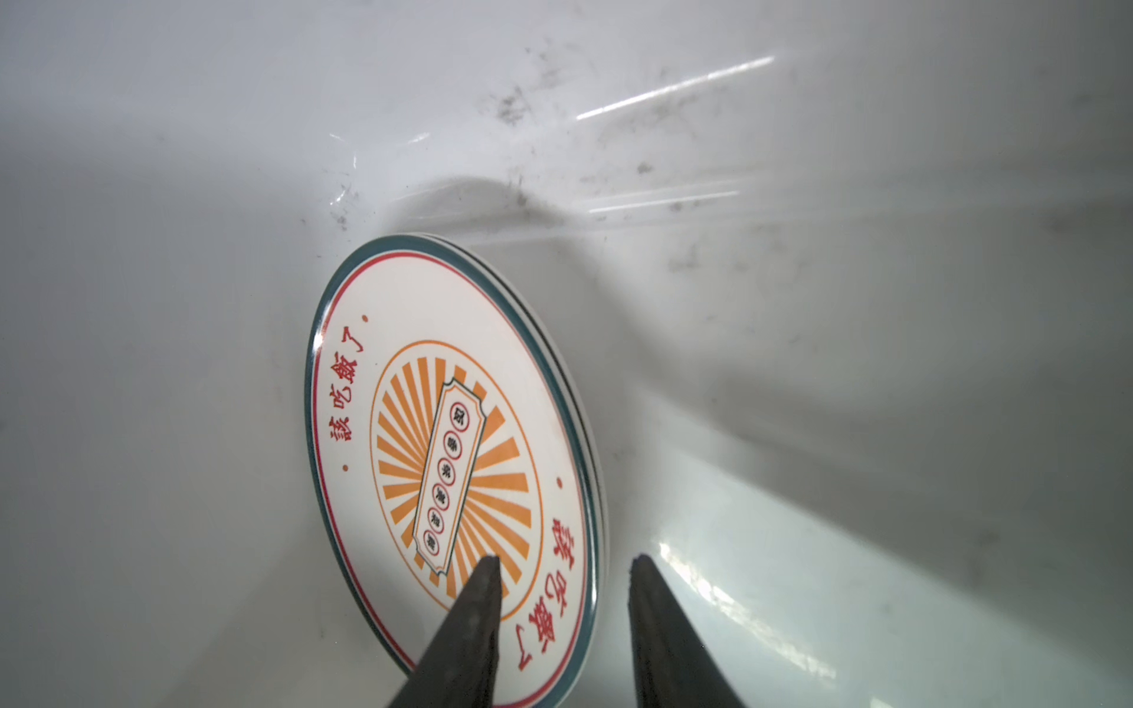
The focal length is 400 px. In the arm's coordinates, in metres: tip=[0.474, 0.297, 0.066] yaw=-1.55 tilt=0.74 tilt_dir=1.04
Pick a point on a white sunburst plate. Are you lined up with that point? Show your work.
White sunburst plate: at (454, 468)
Going straight down, the gripper lands at: (600, 540)
Error right in the picture ≈ -0.072 m
Error up in the picture ≈ 0.000 m
Picture right, in the arm's axes = (cos(yaw), sin(yaw)) = (cos(-1.55), sin(-1.55)) = (0.021, -1.000)
Picture up, in the arm's axes = (-sin(yaw), cos(yaw)) = (1.000, 0.021)
Move = error right × picture right + error up × picture up = -0.072 × (0.021, -1.000) + 0.000 × (1.000, 0.021) = (-0.002, 0.072) m
New position = tip + move = (0.474, 0.297) + (-0.002, 0.072) = (0.472, 0.369) m
Length of the move = √((-0.002)² + 0.072²) = 0.072 m
Lined up (within 0.02 m)? 0.072 ≥ 0.02, so no
